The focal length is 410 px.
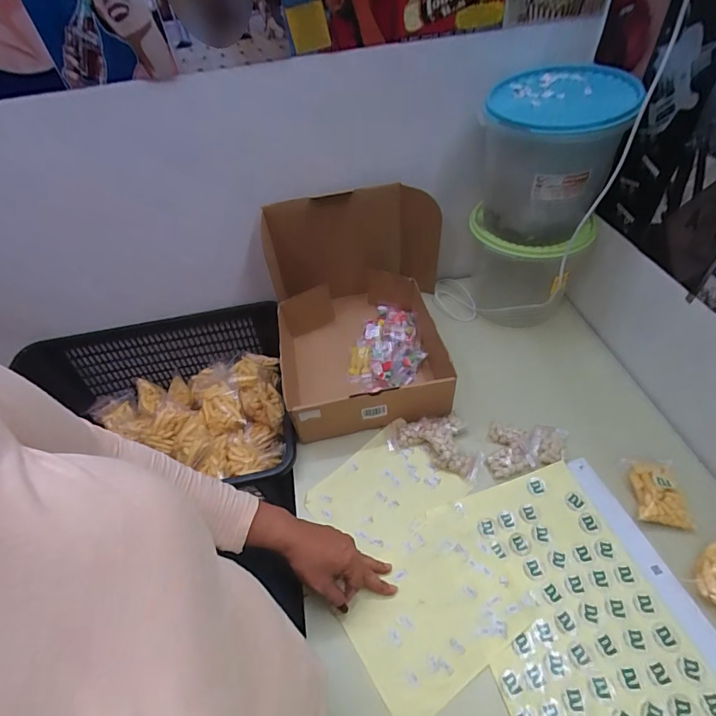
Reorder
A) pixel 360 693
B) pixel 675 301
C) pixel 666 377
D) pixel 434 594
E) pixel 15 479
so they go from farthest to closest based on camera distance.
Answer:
pixel 666 377, pixel 675 301, pixel 434 594, pixel 360 693, pixel 15 479

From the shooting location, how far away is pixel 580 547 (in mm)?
548

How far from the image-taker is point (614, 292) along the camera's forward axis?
2.620ft

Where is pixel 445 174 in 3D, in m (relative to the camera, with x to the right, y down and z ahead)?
(0.249, -0.520, 1.168)

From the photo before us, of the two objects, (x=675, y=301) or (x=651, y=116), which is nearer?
(x=651, y=116)

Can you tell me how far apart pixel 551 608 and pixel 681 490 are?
24.5cm

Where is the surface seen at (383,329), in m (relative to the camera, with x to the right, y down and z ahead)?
(0.052, -0.058, 0.828)

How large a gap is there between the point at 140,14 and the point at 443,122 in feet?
2.19

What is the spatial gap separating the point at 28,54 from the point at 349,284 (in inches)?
23.49

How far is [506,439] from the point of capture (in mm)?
653

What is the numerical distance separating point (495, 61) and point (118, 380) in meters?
1.02

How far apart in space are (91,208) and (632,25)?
0.91 meters

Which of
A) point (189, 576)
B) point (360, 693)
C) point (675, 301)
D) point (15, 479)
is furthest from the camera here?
point (675, 301)

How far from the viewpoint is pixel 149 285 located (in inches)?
32.77

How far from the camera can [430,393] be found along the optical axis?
2.074ft

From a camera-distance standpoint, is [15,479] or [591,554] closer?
[15,479]

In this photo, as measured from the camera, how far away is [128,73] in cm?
55.0

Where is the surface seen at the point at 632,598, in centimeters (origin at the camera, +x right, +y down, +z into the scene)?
(33.6, 29.4, 50.3)

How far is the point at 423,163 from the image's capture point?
1132mm

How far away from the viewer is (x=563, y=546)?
55.1cm

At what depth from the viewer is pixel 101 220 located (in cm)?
72.7

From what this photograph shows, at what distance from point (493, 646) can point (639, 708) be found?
0.15 m

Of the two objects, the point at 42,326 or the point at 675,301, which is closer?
the point at 675,301
